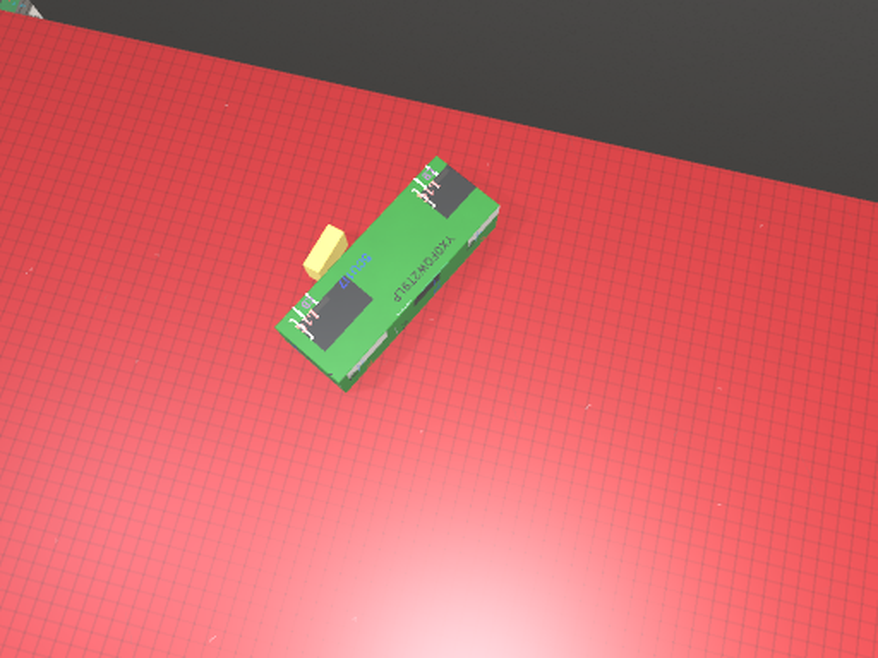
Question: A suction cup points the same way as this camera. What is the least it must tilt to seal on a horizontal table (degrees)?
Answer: about 14 degrees

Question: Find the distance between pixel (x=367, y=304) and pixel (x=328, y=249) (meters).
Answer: about 0.085 m

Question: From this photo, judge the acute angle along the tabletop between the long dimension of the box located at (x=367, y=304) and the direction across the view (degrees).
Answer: about 49 degrees

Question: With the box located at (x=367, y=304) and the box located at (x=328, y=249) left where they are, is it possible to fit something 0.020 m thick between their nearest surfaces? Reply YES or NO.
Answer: NO

